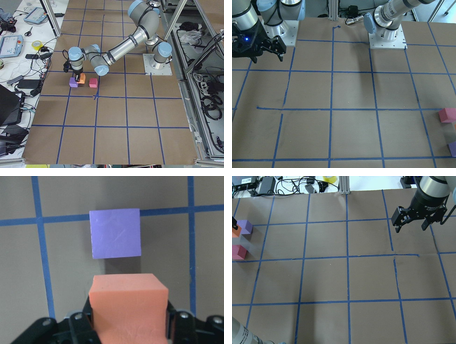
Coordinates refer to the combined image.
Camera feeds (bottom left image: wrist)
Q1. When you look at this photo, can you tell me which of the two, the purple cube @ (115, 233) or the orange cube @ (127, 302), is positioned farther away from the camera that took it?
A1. The purple cube sits farther back.

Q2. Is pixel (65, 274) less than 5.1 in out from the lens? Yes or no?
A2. No.

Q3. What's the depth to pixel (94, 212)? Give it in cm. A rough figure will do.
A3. It's roughly 20 cm from the lens.

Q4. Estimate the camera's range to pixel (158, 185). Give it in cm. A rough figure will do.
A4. Around 25 cm.

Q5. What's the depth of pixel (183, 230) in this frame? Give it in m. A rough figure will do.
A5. 0.26 m from the camera.

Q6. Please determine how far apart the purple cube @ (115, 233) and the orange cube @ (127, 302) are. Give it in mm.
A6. approx 102 mm

